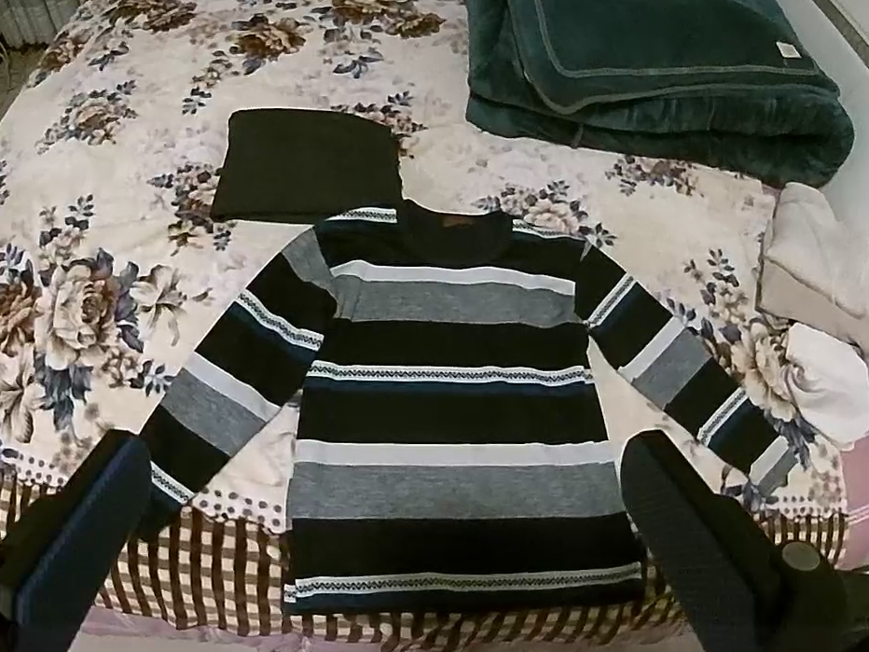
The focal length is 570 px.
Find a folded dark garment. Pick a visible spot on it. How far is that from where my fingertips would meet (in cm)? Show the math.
Where the fingertips would meet: at (381, 413), depth ≈ 13.1 cm
Folded dark garment: at (305, 180), depth ≈ 93.1 cm
Ahead = object depth - fingertip depth = 93.1 - 13.1 = 80.0 cm
Right of the fingertips ≈ -12.8 cm
Down from the fingertips ≈ -17.5 cm
Distance = √(ahead² + right² + down²) = √(80.0² + (-12.8)² + (-17.5)²) = 82.9 cm
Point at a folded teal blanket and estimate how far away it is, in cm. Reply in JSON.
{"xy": [641, 54], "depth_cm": 89.7}
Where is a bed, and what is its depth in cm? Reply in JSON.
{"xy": [156, 119], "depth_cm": 104.4}
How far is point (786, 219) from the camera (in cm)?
91.8
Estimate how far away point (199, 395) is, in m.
0.736
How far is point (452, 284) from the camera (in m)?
0.863
